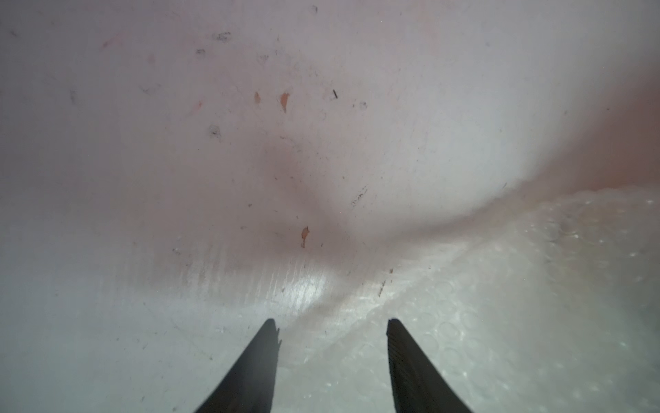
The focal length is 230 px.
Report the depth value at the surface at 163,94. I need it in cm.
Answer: approx. 9.7 cm
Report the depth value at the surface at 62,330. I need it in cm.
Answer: approx. 10.3 cm
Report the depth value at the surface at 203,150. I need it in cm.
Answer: approx. 10.3 cm
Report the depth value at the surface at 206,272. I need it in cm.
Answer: approx. 11.2 cm
